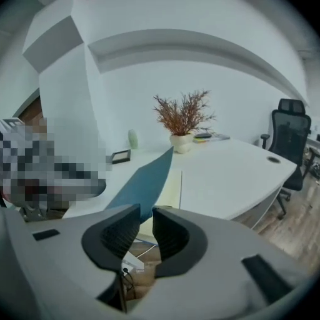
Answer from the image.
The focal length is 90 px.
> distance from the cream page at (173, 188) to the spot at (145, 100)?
About 560mm apart.
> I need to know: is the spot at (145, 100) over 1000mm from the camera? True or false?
false
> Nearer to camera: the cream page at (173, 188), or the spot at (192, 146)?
The cream page at (173, 188) is in front.
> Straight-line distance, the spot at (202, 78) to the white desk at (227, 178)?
Looks like 697mm.
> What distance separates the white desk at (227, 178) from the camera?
I'd say 230mm.
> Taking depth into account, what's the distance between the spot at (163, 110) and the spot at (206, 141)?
It's about 312mm.
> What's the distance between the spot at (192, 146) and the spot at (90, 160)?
Somewhere around 575mm.
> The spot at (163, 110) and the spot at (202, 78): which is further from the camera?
Looks like the spot at (202, 78).
